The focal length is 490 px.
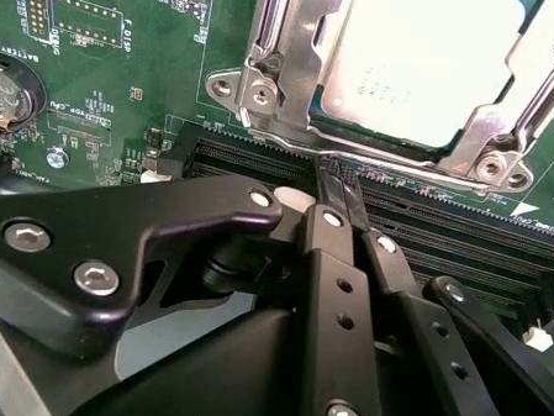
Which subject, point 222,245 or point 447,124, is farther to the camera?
point 447,124

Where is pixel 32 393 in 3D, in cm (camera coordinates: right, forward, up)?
(-3.2, 6.4, -2.4)

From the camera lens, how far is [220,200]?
10.3 centimetres

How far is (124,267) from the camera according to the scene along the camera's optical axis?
0.247ft

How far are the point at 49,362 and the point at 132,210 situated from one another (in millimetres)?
30

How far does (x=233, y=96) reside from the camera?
14.4cm

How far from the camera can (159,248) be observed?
8.9 centimetres

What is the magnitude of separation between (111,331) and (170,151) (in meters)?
0.08

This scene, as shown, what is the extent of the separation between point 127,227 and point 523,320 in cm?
15.5

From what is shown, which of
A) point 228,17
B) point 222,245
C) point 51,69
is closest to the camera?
point 222,245

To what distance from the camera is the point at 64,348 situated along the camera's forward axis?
69 mm

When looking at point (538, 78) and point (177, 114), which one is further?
point (177, 114)

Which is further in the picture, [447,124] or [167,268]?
[447,124]

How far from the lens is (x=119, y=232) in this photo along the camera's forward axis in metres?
0.08

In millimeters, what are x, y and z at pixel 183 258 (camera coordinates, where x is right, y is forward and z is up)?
(-19, 99, -10)

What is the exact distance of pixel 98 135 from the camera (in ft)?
0.54

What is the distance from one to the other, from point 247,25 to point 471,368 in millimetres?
99

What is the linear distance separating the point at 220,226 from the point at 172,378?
3.8 cm

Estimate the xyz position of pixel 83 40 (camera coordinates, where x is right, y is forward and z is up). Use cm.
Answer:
(-5.6, 14.2, 4.8)

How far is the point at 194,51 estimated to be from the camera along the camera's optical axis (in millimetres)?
138

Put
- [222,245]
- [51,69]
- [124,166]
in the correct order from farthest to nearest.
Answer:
[124,166], [51,69], [222,245]

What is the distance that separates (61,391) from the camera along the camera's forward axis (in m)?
0.06

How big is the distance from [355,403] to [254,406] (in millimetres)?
14
